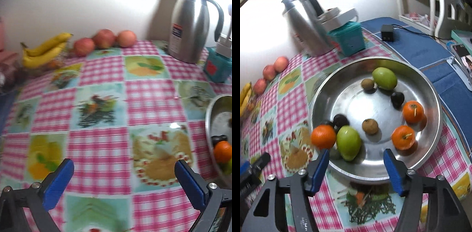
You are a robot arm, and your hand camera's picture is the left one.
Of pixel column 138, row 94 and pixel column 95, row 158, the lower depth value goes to pixel column 95, row 158.
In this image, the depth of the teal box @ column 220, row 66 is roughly 0.213 metres.
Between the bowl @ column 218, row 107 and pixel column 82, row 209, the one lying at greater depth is the bowl @ column 218, row 107.
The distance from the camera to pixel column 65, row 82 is 0.321 metres.
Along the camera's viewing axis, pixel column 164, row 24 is 0.347 metres out.
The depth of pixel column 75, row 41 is 0.350 metres.
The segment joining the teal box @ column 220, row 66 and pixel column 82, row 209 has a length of 0.452 metres.
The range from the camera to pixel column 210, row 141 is 0.155 metres.
